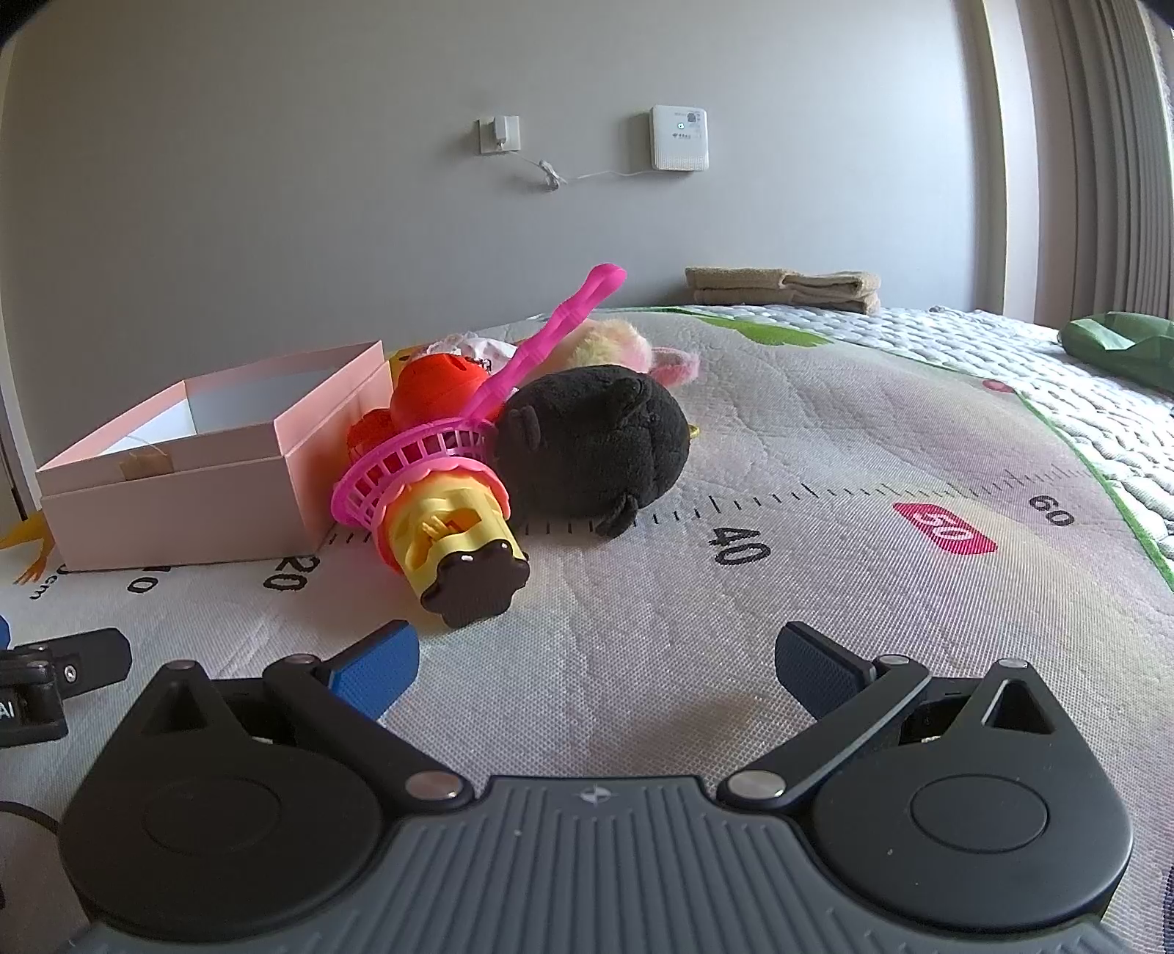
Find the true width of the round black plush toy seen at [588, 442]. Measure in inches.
3.3
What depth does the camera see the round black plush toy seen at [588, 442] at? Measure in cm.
23.1
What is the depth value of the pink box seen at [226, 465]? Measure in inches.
8.4
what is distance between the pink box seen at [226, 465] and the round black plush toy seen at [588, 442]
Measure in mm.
168
